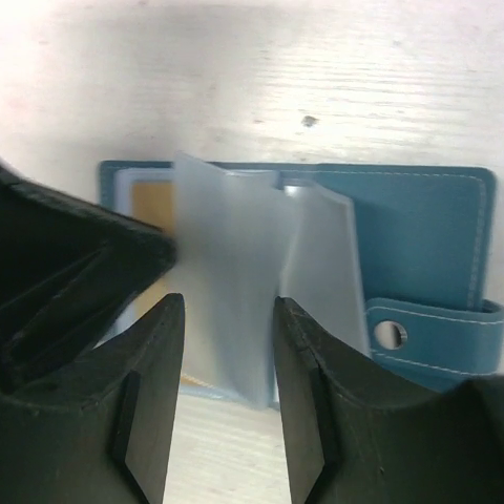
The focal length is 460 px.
The lateral correction needed for the card holder located at (423, 205) is to the right.
For the fingertips to be even with the card holder located at (423, 205), the arm must advance 24 millimeters.
